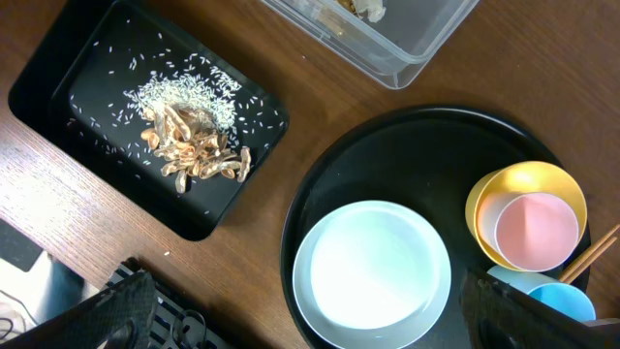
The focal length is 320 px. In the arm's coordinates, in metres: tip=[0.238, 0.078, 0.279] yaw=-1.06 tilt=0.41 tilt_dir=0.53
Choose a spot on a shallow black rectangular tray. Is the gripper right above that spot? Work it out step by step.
Shallow black rectangular tray: pixel (65, 91)
Spot straight below the gripper: (312, 191)
Offset right in the image ~ -0.302 m
Offset up in the image ~ 0.119 m
Image right, in the arm's axes = (cos(yaw), sin(yaw)) = (cos(-1.06), sin(-1.06)) = (0.489, -0.872)
Image up, in the arm's axes = (-sin(yaw), cos(yaw)) = (0.872, 0.489)
Move = offset right * image right + offset up * image up = -0.302 * (0.489, -0.872) + 0.119 * (0.872, 0.489) = (-0.044, 0.322) m
Goal = tip + move = (0.238, 0.078) + (-0.044, 0.322) = (0.194, 0.400) m
Length of the move = sqrt((-0.044)**2 + 0.322**2) = 0.325 m
Lined up (within 0.02 m)? 0.325 >= 0.02, so no
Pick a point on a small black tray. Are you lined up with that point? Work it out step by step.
Small black tray: pixel (412, 160)
Spot straight below the gripper: (312, 191)
Offset right in the image ~ 0.121 m
Offset up in the image ~ 0.040 m
Image right, in the arm's axes = (cos(yaw), sin(yaw)) = (cos(-1.06), sin(-1.06)) = (0.489, -0.872)
Image up, in the arm's axes = (-sin(yaw), cos(yaw)) = (0.872, 0.489)
Move = offset right * image right + offset up * image up = 0.121 * (0.489, -0.872) + 0.040 * (0.872, 0.489) = (0.094, -0.086) m
Goal = tip + move = (0.238, 0.078) + (0.094, -0.086) = (0.332, -0.008) m
Length of the move = sqrt(0.094**2 + (-0.086)**2) = 0.127 m
Lined up (within 0.02 m)? 0.127 >= 0.02, so no
